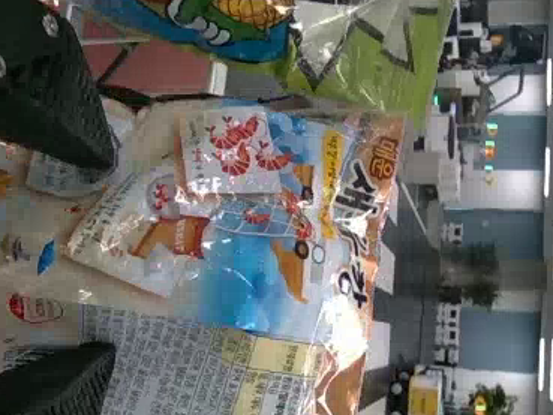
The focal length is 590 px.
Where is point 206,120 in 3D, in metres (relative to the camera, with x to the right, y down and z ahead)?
(-0.020, -0.025, 0.174)

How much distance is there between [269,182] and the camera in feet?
0.556

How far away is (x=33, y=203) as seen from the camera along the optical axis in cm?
16.9

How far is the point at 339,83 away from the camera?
22.6 cm

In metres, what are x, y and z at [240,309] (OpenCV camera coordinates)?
(-0.009, 0.027, 0.155)

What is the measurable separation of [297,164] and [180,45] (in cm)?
8.9

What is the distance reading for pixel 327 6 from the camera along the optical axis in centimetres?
21.9

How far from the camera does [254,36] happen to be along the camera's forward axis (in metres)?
0.221

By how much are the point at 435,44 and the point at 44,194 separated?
15.4cm

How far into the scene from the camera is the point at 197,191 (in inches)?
6.43

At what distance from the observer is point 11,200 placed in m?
0.170

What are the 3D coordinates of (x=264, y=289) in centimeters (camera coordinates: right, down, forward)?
(-0.3, 2.2, 15.6)

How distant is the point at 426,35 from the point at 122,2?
11.4 cm

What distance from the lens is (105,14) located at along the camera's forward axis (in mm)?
237

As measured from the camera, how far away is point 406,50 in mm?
230
